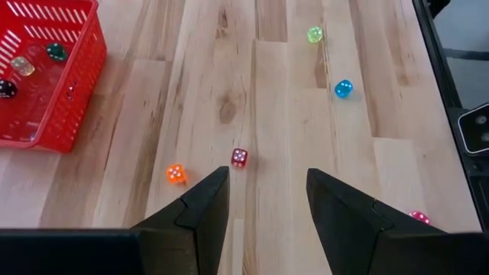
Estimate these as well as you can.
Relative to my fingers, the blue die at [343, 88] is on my right.
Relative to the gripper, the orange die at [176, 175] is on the left.
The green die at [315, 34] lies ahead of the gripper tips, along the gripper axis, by 23.5 cm.
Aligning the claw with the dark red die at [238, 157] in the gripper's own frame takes 1.8 cm left and 4.0 cm down.
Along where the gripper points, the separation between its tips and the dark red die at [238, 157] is 11.8 cm.
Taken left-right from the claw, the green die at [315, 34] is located 7.4 cm right.
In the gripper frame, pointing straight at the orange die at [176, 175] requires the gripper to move down.
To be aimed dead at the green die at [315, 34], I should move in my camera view up.
